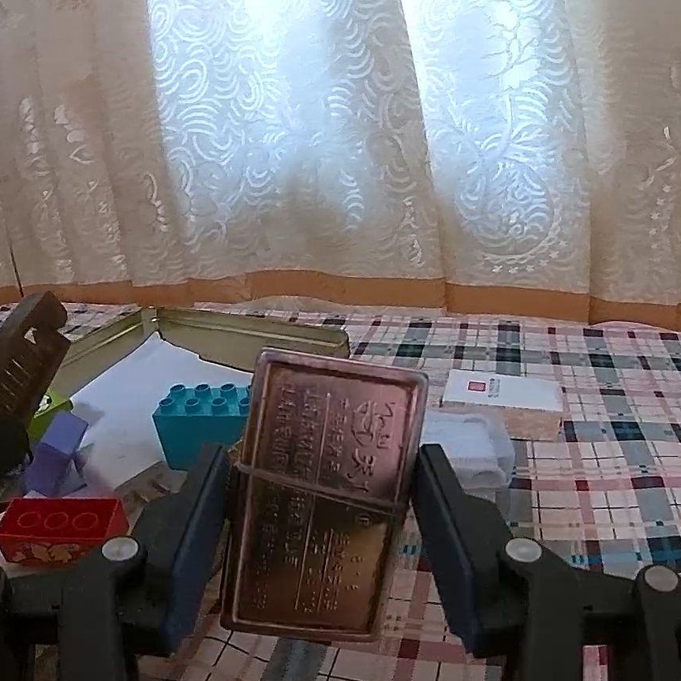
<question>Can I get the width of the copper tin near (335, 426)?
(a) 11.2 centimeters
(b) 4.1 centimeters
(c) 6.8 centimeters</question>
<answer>(b) 4.1 centimeters</answer>
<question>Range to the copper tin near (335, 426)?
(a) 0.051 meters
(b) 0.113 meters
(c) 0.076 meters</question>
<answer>(b) 0.113 meters</answer>
